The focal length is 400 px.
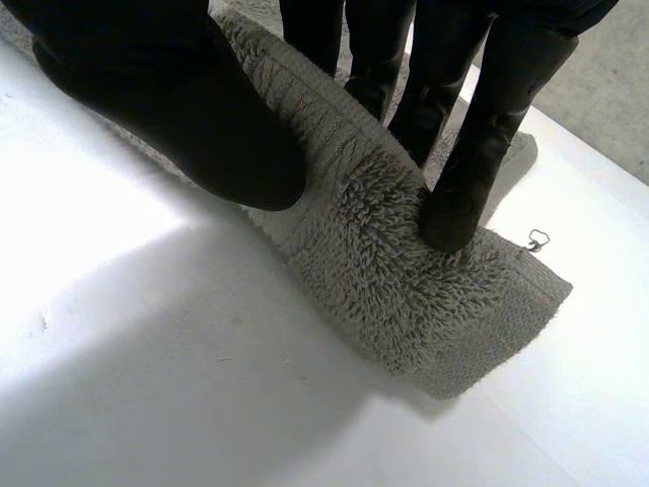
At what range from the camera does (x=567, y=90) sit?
549 mm

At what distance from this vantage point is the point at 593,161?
1.636 feet

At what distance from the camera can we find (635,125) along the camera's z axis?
1.702 feet

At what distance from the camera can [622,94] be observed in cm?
51.6

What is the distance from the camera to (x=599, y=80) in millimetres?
524

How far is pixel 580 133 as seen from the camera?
1.829 ft
